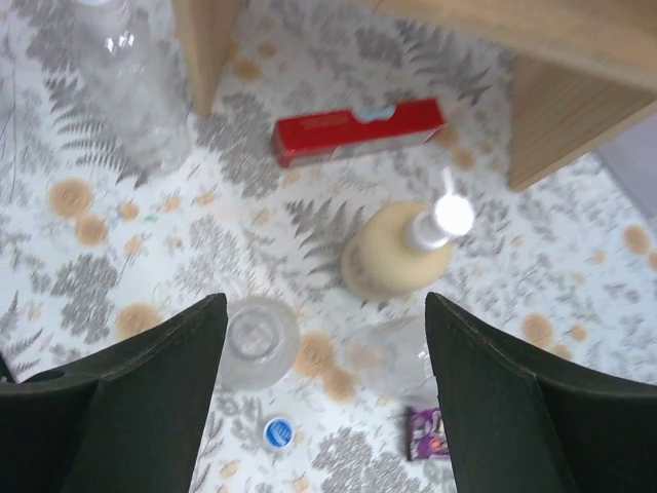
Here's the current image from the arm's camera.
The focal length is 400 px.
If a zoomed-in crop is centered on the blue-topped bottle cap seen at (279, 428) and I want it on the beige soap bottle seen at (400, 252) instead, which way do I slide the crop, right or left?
right

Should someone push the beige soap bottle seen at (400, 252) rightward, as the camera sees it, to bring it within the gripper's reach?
no

